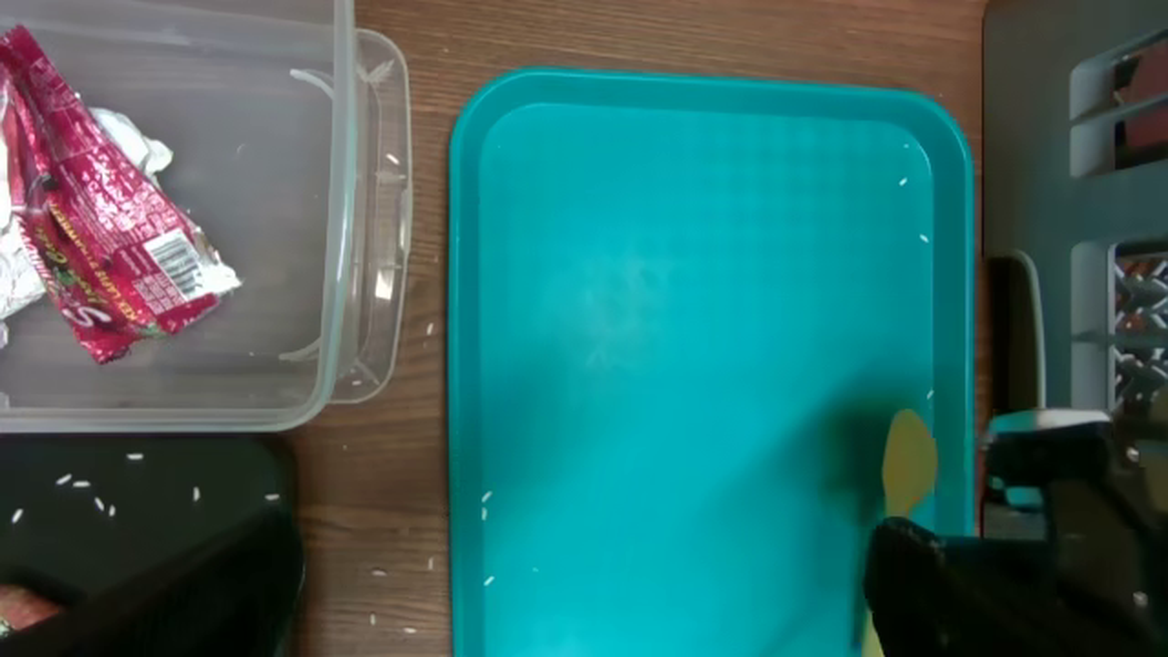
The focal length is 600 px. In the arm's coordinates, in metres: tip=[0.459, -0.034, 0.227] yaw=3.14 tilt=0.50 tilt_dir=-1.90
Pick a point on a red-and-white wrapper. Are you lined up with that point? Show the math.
Red-and-white wrapper: pixel (135, 274)
Going straight down, the gripper lands at: (509, 400)
Gap right in the image ≈ -0.172 m
Gap up in the image ≈ 0.061 m
Image right, in the arm's axes = (cos(yaw), sin(yaw)) = (cos(3.14), sin(3.14)) = (-1.000, 0.002)
Image up, in the arm's axes = (-sin(yaw), cos(yaw)) = (-0.002, -1.000)
Move = gap right × image right + gap up × image up = -0.172 × (-1.000, 0.002) + 0.061 × (-0.002, -1.000) = (0.172, -0.061) m
New position = tip + move = (0.459, -0.034) + (0.172, -0.061) = (0.631, -0.095) m
Length of the move = √(0.172² + (-0.061)²) = 0.182 m
Lined up (within 0.02 m)? 0.182 ≥ 0.02, so no
